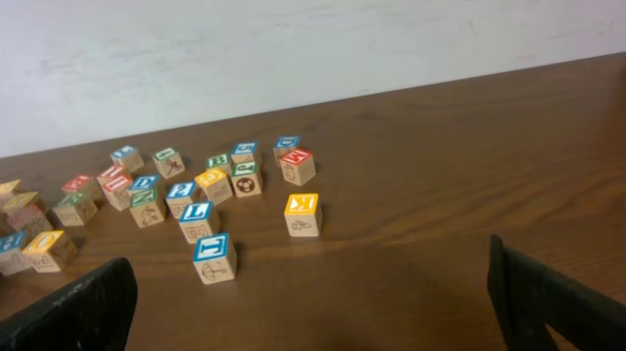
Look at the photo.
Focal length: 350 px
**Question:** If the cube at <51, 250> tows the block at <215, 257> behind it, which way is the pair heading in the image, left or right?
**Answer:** left

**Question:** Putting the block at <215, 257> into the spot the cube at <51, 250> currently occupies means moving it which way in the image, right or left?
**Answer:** left

